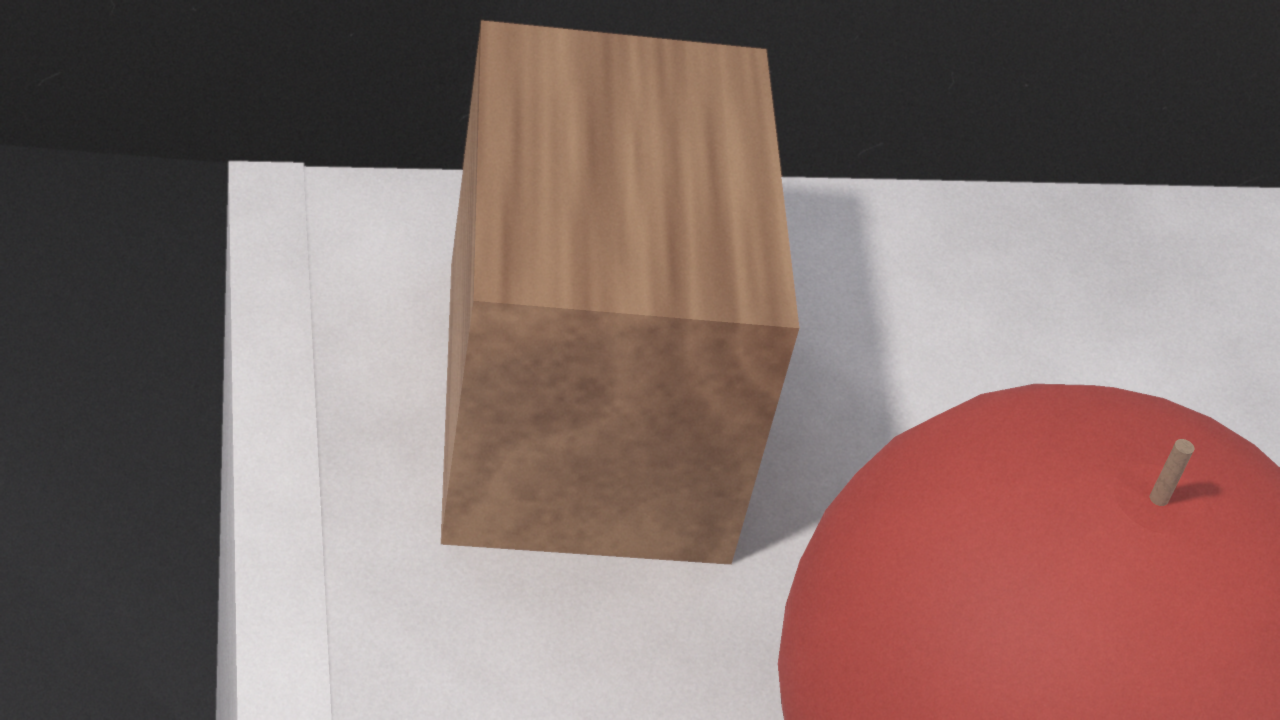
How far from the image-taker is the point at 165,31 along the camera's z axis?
0.70 m

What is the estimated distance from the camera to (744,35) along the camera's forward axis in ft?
2.35

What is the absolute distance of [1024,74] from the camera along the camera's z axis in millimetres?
734

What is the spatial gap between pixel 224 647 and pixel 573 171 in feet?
0.48

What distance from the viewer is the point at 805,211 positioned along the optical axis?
1.411ft

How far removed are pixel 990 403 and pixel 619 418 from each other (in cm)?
6.2

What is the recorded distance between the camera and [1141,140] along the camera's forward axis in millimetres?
757

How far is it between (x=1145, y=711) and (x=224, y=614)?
0.730ft

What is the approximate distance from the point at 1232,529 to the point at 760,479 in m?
0.11

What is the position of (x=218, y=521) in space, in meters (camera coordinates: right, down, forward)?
(-0.123, 0.047, 0.637)

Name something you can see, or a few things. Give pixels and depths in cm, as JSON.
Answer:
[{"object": "block", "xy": [614, 296], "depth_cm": 32.4}]

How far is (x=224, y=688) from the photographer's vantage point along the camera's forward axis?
0.43 meters

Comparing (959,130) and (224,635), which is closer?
(224,635)

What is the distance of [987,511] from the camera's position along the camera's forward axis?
283mm

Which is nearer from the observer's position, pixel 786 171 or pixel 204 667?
pixel 204 667

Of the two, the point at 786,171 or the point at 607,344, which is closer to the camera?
the point at 607,344

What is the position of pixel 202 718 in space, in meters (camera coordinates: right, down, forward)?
(-0.118, 0.097, 0.590)

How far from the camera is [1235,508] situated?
11.23 inches
